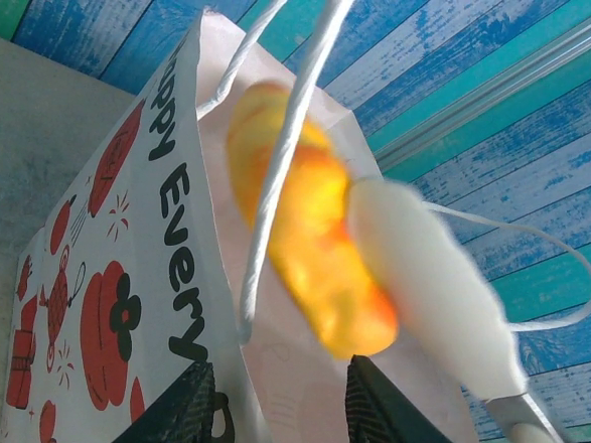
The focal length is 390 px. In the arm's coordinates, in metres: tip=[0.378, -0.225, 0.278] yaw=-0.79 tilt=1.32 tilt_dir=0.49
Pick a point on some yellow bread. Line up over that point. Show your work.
Yellow bread: at (307, 232)
Going straight down, the gripper lands at: (261, 385)
Error right in the image ~ 0.010 m
Error up in the image ~ 0.053 m
Image right, in the arm's axes = (cos(yaw), sin(yaw)) = (cos(-0.79), sin(-0.79)) = (0.704, -0.710)
Image up, in the arm's axes = (-sin(yaw), cos(yaw)) = (0.710, 0.704)
Move = error right * image right + error up * image up = 0.010 * (0.704, -0.710) + 0.053 * (0.710, 0.704) = (0.045, 0.030) m
New position = tip + move = (0.378, -0.225) + (0.045, 0.030) = (0.423, -0.195) m
Length of the move = sqrt(0.045**2 + 0.030**2) = 0.054 m
Lined up already (within 0.02 m)? 0.054 >= 0.02, so no
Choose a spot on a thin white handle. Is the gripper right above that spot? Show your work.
Thin white handle: at (282, 161)
Going straight down, the gripper lands at: (261, 385)
Error right in the image ~ -0.021 m, ignoring height (the point only appears right of the landing spot because of the viewpoint)
Error up in the image ~ 0.047 m
Image right, in the arm's axes = (cos(yaw), sin(yaw)) = (cos(-0.79), sin(-0.79)) = (0.704, -0.710)
Image up, in the arm's axes = (-sin(yaw), cos(yaw)) = (0.710, 0.704)
Move = error right * image right + error up * image up = -0.021 * (0.704, -0.710) + 0.047 * (0.710, 0.704) = (0.019, 0.048) m
New position = tip + move = (0.378, -0.225) + (0.019, 0.048) = (0.397, -0.177) m
Length of the move = sqrt(0.019**2 + 0.048**2) = 0.052 m
Lined up (within 0.02 m)? 0.052 >= 0.02, so no
